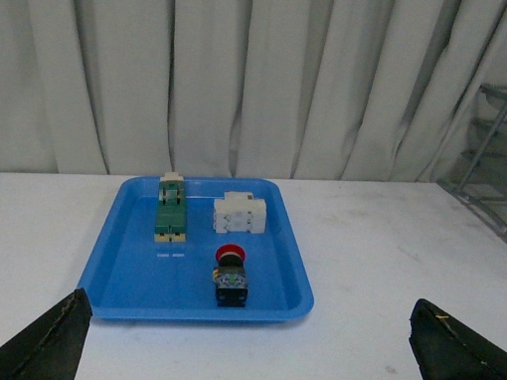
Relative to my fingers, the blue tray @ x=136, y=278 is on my left.
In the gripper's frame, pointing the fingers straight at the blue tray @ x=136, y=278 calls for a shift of 4 in left and 10 in down.
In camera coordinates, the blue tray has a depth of 20 in.
